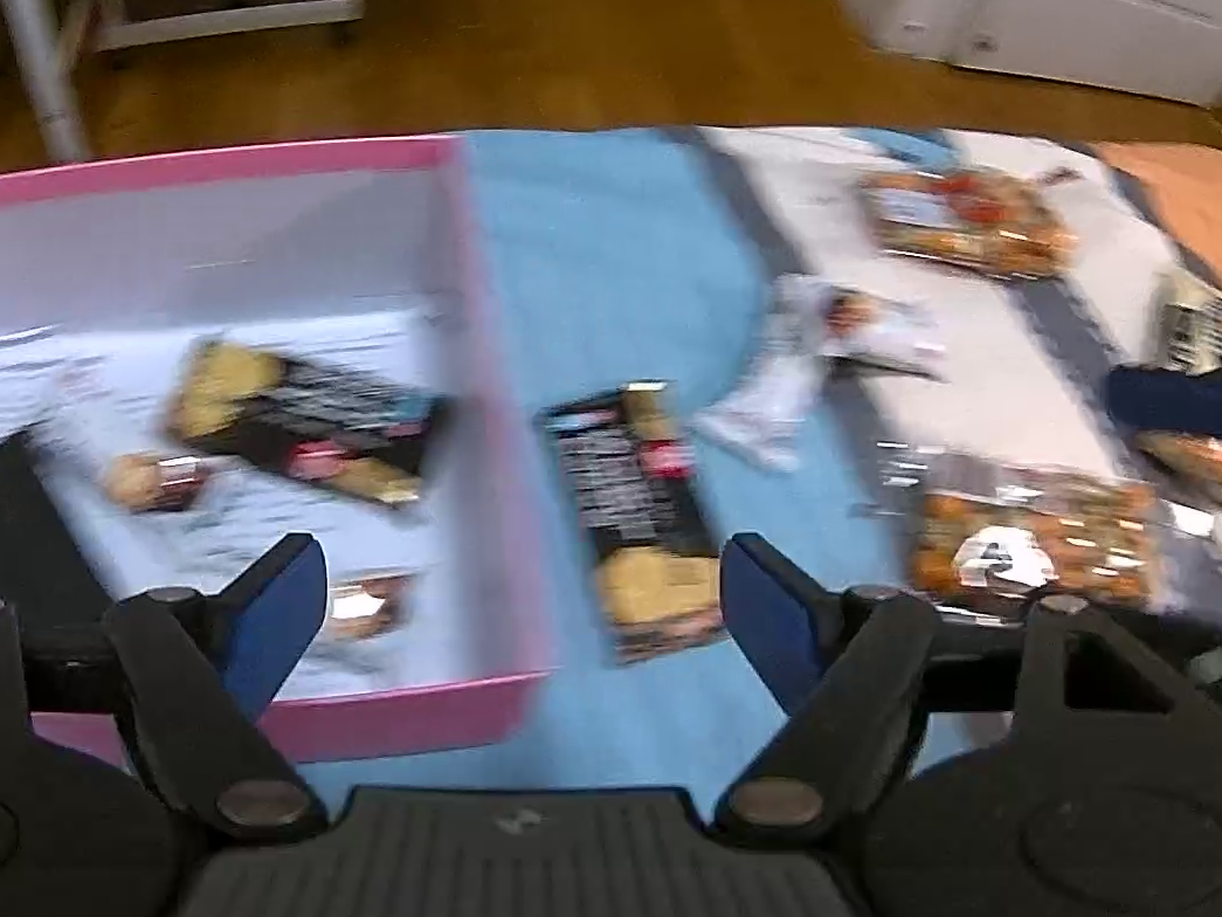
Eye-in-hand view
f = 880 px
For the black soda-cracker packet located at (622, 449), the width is 50 mm.
